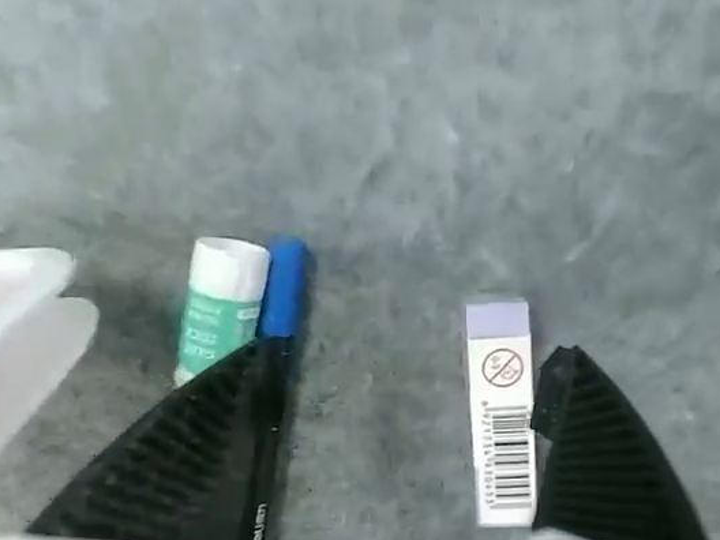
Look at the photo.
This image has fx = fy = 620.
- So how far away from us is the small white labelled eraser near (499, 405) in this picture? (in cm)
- about 15.6 centimeters
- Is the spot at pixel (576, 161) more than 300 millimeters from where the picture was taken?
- no
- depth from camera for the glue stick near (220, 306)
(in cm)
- about 15.3 centimeters
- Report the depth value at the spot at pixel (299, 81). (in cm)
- about 16.0 centimeters
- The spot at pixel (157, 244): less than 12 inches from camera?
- yes
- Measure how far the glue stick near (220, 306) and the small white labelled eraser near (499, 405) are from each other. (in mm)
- about 74 millimeters
